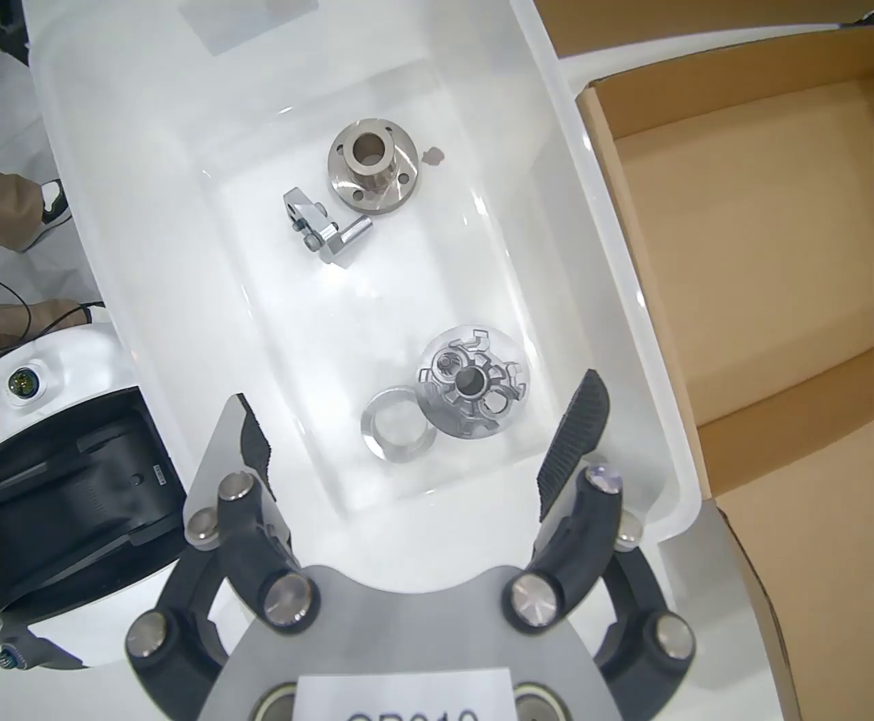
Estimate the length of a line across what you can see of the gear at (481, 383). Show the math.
Real size ≈ 5.7 cm
Edge pixels: (418, 374), (526, 391)
Size in pixels = √((526 - 418)² + (391 - 374)²) = 109 px
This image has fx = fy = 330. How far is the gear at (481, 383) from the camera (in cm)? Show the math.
Depth = focal length × real size / size in pixels = 330 × 5.7 / 109 = 17.3 cm
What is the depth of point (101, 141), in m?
0.15
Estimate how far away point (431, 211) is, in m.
0.21
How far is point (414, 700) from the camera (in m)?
0.04
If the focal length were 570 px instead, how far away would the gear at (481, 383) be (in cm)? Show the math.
Depth = focal length × real size / size in pixels = 570 × 5.7 / 109 = 29.8 cm
